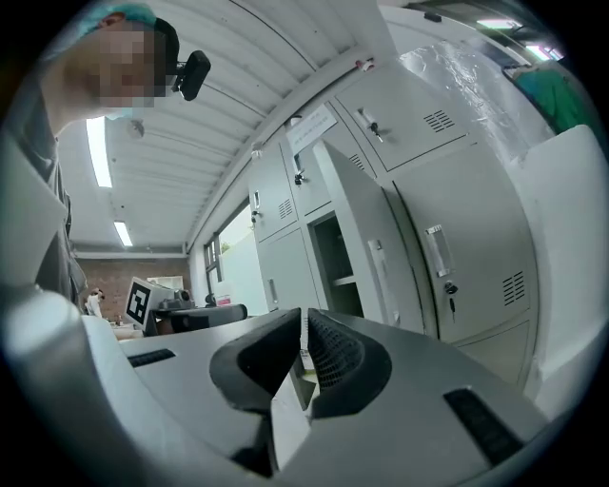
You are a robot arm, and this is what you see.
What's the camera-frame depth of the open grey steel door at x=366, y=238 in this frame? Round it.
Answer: approximately 0.15 m
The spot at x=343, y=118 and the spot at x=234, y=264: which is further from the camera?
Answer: the spot at x=234, y=264
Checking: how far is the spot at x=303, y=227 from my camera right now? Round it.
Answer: approximately 0.51 m
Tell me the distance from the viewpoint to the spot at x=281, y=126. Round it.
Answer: approximately 1.32 m
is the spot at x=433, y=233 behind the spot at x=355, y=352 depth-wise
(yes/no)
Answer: yes
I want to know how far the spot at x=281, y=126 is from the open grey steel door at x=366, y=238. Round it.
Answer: approximately 1.74 m
